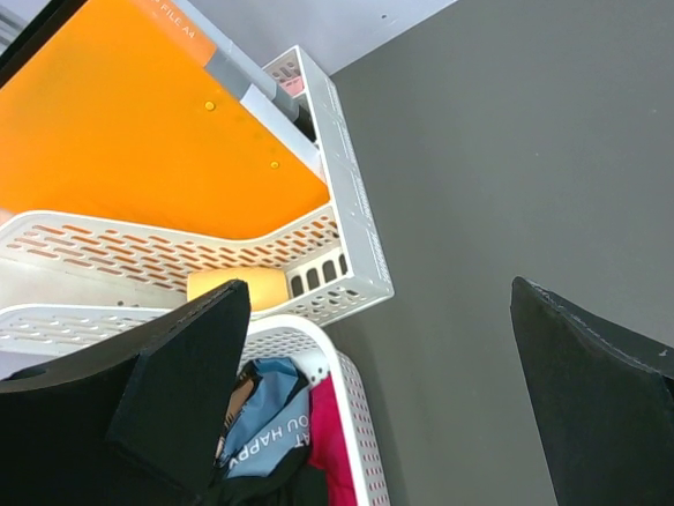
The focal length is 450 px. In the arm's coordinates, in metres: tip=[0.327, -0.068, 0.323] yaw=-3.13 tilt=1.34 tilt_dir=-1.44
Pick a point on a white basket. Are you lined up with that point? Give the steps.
White basket: at (31, 329)
Going straight down, the gripper lands at: (536, 382)
Offset right in the image: about -0.352 m
Offset up in the image: about 0.033 m
Image right, in the arm's axes = (cos(yaw), sin(yaw)) = (cos(-3.13), sin(-3.13)) = (-1.000, -0.012)
Image up, in the arm's axes = (-sin(yaw), cos(yaw)) = (0.012, -1.000)
Move = offset right * image right + offset up * image up = -0.352 * (-1.000, -0.012) + 0.033 * (0.012, -1.000) = (0.352, -0.029) m
Target = tip + move = (0.327, -0.068) + (0.352, -0.029) = (0.679, -0.097) m
Distance to move = sqrt(0.352^2 + (-0.029)^2) = 0.353 m
Lined up (within 0.02 m)? 0.353 >= 0.02, so no
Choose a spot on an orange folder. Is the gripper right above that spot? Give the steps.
Orange folder: at (119, 129)
Going straight down, the gripper lands at: (536, 382)
Offset right in the image: about -0.283 m
Offset up in the image: about 0.199 m
Image right, in the arm's axes = (cos(yaw), sin(yaw)) = (cos(-3.13), sin(-3.13)) = (-1.000, -0.012)
Image up, in the arm's axes = (-sin(yaw), cos(yaw)) = (0.012, -1.000)
Move = offset right * image right + offset up * image up = -0.283 * (-1.000, -0.012) + 0.199 * (0.012, -1.000) = (0.285, -0.196) m
Target = tip + move = (0.327, -0.068) + (0.285, -0.196) = (0.612, -0.264) m
Distance to move = sqrt(0.285^2 + (-0.196)^2) = 0.346 m
Lined up (within 0.02 m)? 0.346 >= 0.02, so no
